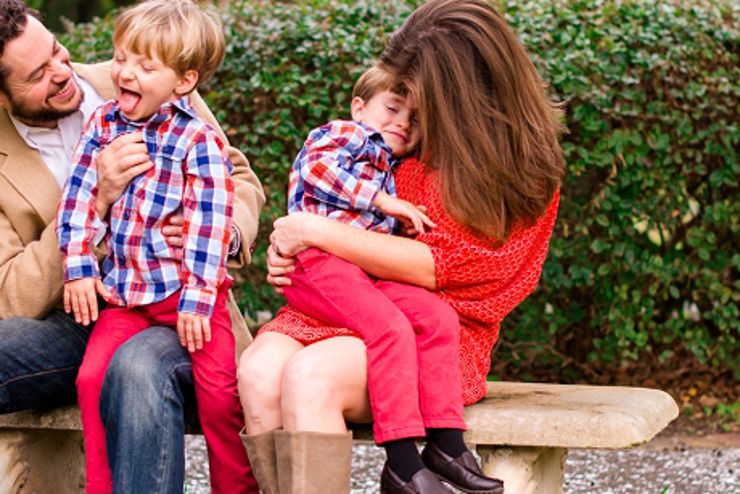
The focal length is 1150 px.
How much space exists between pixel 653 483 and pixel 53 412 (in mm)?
2434

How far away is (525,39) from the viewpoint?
490cm

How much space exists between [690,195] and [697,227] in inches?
5.8

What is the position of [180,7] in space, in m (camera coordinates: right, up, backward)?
(-0.49, 0.63, -2.99)

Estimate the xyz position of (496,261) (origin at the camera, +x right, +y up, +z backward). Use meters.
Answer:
(0.32, -0.04, -2.98)

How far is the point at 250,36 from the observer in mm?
5002

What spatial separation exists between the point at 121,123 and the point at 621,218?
265 centimetres

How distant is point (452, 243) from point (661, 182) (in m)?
2.37

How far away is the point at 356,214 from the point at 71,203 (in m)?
0.74

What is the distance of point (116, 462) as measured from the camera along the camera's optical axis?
8.85 feet

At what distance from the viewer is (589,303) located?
5383mm

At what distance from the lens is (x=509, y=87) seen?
302 cm

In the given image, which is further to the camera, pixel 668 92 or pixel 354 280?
pixel 668 92

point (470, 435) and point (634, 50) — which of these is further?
point (634, 50)

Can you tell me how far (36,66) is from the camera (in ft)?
10.1

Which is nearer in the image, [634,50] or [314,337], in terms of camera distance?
[314,337]

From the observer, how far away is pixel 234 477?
2.89 m

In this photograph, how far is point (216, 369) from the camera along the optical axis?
9.35 ft

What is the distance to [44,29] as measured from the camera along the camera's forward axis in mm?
3101

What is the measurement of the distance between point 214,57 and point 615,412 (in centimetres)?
136

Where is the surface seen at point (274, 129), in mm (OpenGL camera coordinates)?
(-416, 508, -4982)
